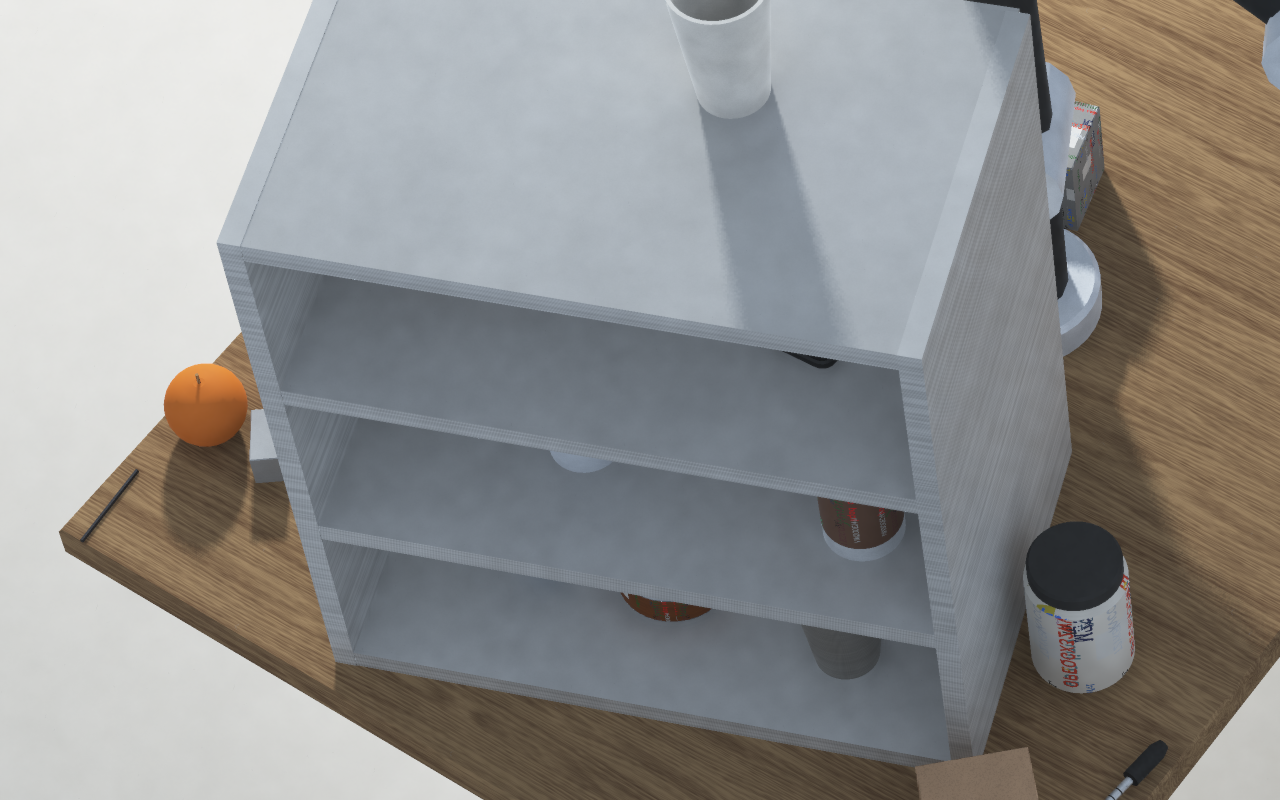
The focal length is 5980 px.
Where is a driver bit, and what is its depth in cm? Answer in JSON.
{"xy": [109, 505], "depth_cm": 437.8}
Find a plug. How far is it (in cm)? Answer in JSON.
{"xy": [1140, 768], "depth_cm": 413.6}
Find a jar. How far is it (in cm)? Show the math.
Location: (1078, 607)
Opposite edges: (1027, 611), (1130, 602)
Size in pixels = √((1130 - 1027)² + (611 - 602)²) = 103 px
Actual size ≈ 7.1 cm
Depth = focal length × actual size / size in pixels = 5980 × 7.1 / 103 = 412.2 cm
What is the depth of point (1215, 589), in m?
4.230
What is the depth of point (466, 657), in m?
4.249
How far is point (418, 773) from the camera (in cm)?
512.2
